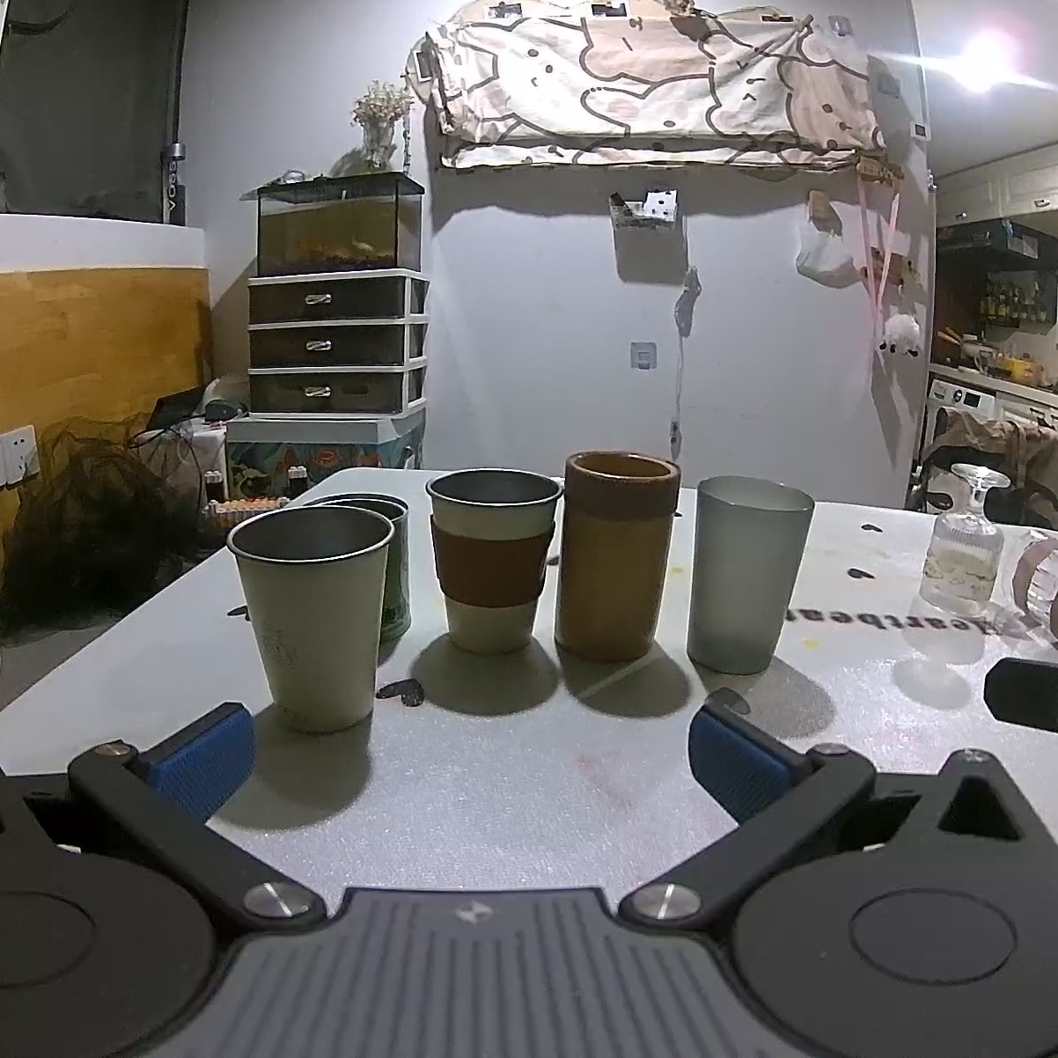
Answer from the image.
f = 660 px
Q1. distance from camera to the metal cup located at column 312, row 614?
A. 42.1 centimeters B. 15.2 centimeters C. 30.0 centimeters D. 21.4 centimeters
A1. C. 30.0 centimeters

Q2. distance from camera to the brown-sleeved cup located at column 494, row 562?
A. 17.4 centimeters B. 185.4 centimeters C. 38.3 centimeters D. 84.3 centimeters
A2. C. 38.3 centimeters

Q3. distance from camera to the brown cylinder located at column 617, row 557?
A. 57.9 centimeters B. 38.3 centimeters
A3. B. 38.3 centimeters

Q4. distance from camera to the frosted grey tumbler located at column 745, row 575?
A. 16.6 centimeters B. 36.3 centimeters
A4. B. 36.3 centimeters

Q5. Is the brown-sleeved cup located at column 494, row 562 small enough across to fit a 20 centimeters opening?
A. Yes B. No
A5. A. Yes

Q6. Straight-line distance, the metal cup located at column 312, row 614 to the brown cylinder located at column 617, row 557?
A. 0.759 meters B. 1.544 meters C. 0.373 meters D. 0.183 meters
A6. D. 0.183 meters

